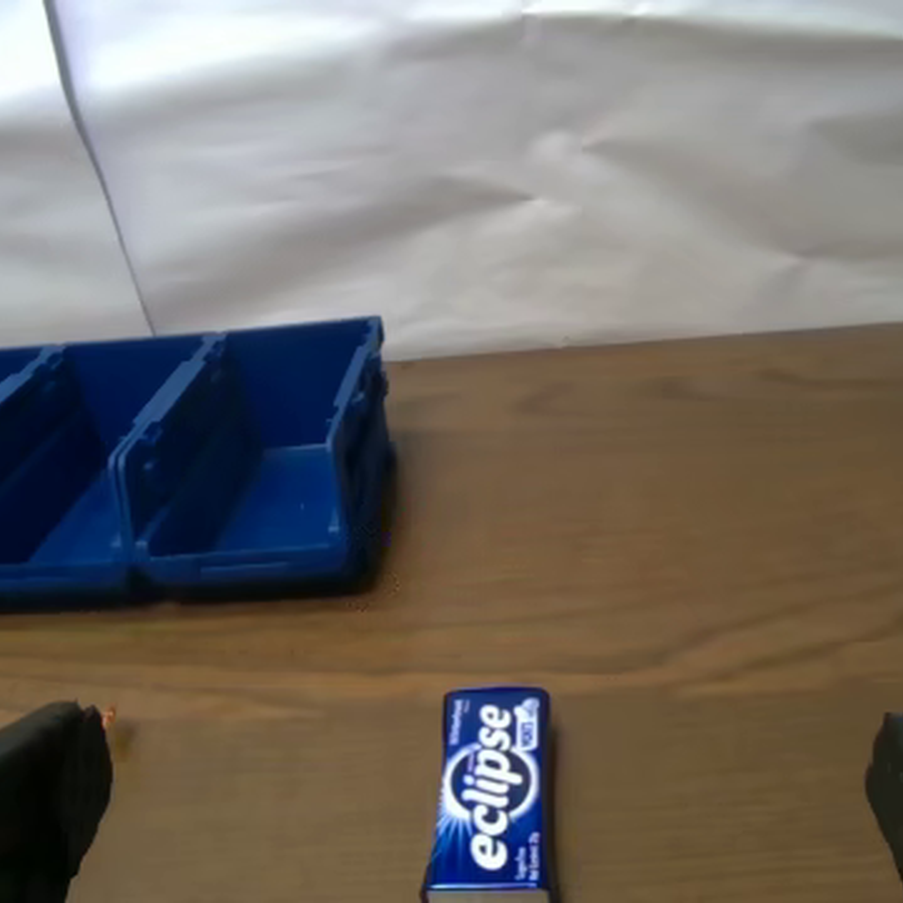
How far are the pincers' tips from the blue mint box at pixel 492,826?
Right now, the blue mint box at pixel 492,826 is 0.174 metres from the gripper tips.

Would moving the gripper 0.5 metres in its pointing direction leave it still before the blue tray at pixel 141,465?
No.

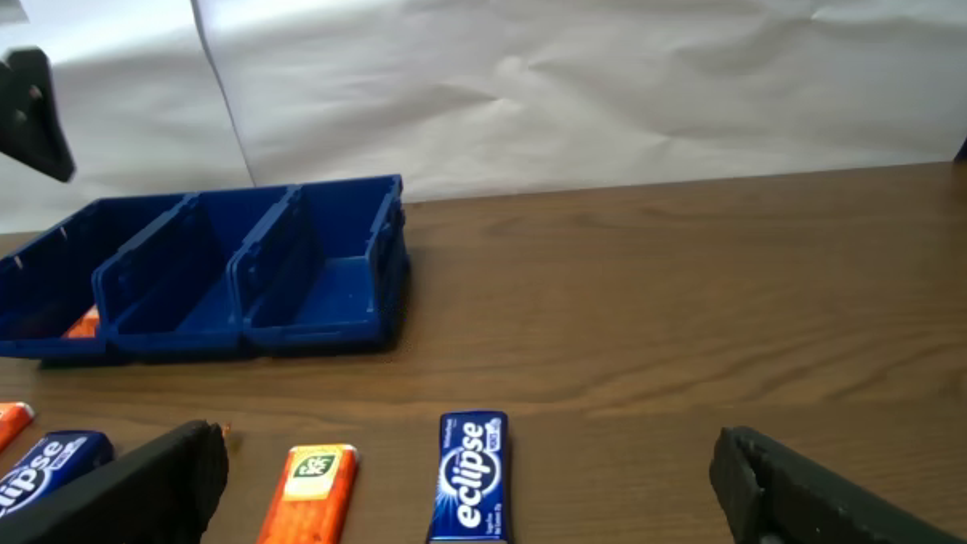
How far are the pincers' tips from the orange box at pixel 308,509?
Right now, the orange box at pixel 308,509 is 0.207 metres from the gripper tips.

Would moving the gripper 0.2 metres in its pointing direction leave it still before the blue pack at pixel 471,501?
No.

